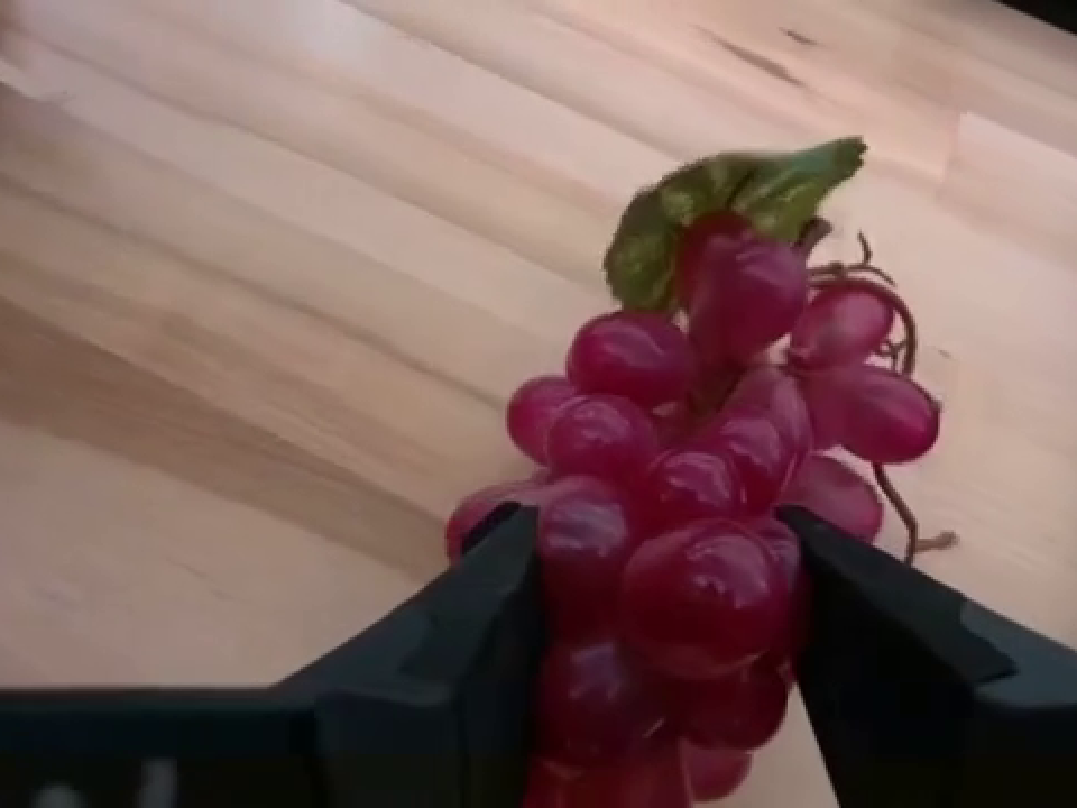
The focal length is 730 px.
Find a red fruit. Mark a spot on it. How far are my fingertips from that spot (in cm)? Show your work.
Where the fingertips would meet: pixel (679, 533), depth ≈ 10.9 cm
Red fruit: pixel (705, 593), depth ≈ 8.3 cm
Forward = object depth − fingertip depth = 8.3 − 10.9 = -2.6 cm
Right of the fingertips ≈ 0.0 cm
Down from the fingertips ≈ 0.2 cm
Straight-line distance = √(forward² + right² + down²) = √((-2.6)² + 0.0² + 0.2²) = 2.6 cm
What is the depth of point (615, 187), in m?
0.192
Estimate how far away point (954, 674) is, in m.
0.061
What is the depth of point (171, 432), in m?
0.144
